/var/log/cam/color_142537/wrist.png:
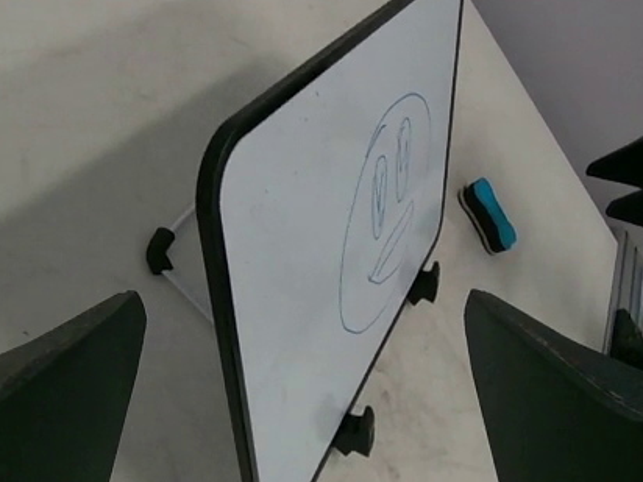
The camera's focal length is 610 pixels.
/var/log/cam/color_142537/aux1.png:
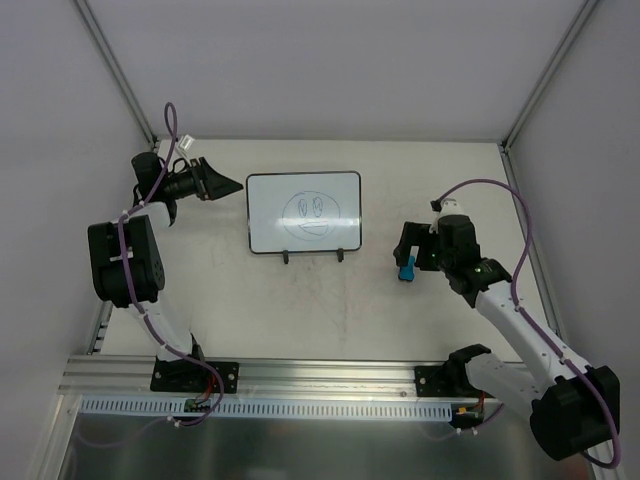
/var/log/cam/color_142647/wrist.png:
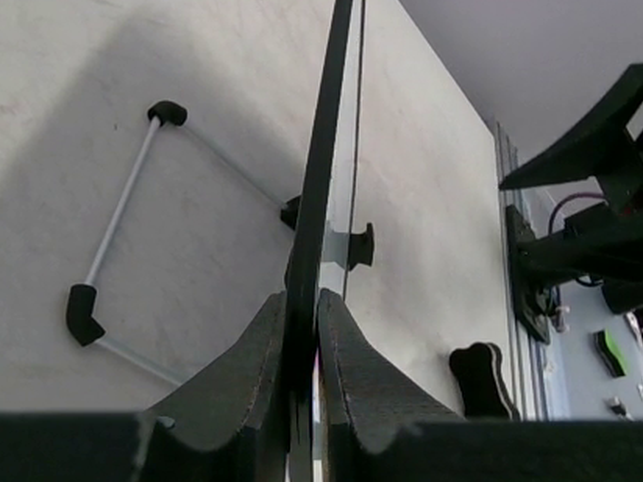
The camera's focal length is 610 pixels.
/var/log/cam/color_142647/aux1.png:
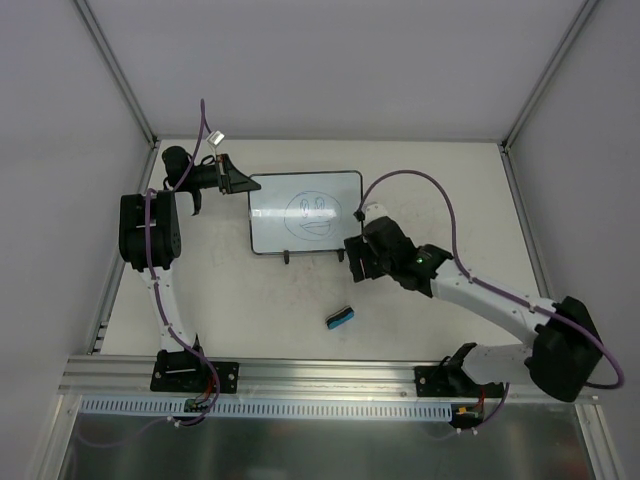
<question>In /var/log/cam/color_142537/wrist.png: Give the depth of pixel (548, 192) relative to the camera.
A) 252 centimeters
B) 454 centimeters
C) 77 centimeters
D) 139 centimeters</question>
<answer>C)</answer>
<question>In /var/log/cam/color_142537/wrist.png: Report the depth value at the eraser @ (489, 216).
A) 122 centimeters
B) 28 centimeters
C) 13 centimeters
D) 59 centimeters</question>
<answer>D)</answer>
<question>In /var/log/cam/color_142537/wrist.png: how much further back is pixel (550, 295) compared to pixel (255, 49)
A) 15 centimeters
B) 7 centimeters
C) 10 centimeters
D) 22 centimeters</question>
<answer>D)</answer>
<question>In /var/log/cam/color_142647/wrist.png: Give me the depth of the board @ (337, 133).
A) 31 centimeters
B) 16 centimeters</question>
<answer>B)</answer>
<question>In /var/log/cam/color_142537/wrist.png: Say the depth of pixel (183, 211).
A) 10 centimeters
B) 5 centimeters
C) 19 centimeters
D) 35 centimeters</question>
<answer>D)</answer>
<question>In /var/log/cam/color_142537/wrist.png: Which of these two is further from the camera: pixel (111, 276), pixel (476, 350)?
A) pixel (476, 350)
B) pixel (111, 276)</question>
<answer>B)</answer>
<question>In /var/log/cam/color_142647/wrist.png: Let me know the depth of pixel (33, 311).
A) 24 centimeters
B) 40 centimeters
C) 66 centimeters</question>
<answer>A)</answer>
